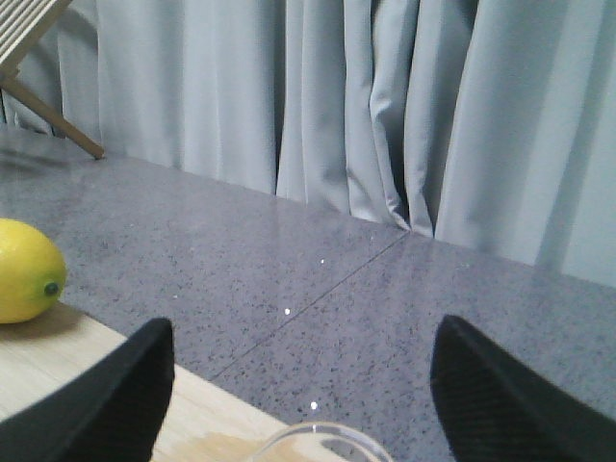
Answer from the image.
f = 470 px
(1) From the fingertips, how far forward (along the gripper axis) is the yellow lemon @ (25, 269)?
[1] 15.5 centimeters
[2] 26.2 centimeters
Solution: 1
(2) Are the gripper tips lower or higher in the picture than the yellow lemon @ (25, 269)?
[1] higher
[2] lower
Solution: 2
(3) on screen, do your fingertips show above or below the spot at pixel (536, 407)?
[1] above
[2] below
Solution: 1
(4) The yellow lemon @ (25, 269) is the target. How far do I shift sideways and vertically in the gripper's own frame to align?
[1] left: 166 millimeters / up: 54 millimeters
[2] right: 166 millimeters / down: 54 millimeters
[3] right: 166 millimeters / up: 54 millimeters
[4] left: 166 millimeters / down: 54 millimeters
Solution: 4
